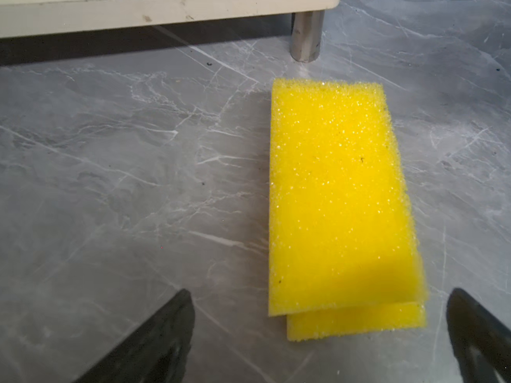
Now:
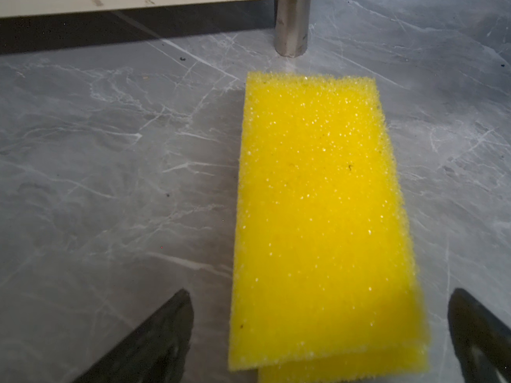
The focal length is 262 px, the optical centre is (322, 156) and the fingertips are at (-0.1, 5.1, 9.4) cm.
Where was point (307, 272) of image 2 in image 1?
[329, 242]
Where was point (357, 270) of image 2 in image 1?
[369, 242]
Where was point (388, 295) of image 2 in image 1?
[394, 262]
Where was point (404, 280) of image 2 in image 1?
[407, 250]
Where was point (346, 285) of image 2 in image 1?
[360, 253]
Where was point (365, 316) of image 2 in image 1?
[376, 278]
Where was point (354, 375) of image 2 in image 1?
[366, 329]
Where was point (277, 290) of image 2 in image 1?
[305, 256]
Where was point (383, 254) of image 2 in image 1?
[389, 229]
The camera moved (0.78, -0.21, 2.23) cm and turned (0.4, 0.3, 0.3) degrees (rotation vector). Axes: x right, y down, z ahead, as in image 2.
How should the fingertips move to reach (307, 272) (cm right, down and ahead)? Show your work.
Match in image 1: (329, 242)
Lens distortion: small
With the camera's turn undone = (329, 242) rotated by (-0.4, -0.3, -0.3) degrees = (328, 244)
Disparity in y = 244 - 272 = -28 px
Pixels from centre = 244 - 156 = 88 px
Depth = (focal length * move down - pixels from centre * move ahead) / disparity = (262 * (-0.21) - 88 * 2.23) / (-28) = (-55.02 - 196.24) / (-28) = -251.26 / (-28) = 9.0 cm
Right of the camera ≈ -0.5 cm
Down from the camera ≈ 3.7 cm
Offset = (right, down, depth) - fingertips = (-0.5, 3.7, 9.0) - (-0.1, 5.1, 9.4) = (-0.4, -1.4, -0.4) cm
Is that point where the fingertips would close? maybe
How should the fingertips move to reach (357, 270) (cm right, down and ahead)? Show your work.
Match in image 1: (369, 242)
Lens distortion: small
With the camera's turn undone = (369, 242) rotated by (-0.4, -0.3, -0.3) degrees = (368, 244)
Disparity in y = 244 - 270 = -26 px
Pixels from centre = 244 - 156 = 88 px
Depth = (focal length * move down - pixels from centre * move ahead) / disparity = (262 * (-0.21) - 88 * 2.23) / (-26) = (-55.02 - 196.24) / (-26) = -251.26 / (-26) = 9.7 cm
Right of the camera ≈ 1.3 cm
Down from the camera ≈ 4.0 cm
Offset = (right, down, depth) - fingertips = (1.3, 4.0, 9.7) - (-0.1, 5.1, 9.4) = (1.4, -1.1, 0.3) cm
Is that point where the fingertips would close? maybe
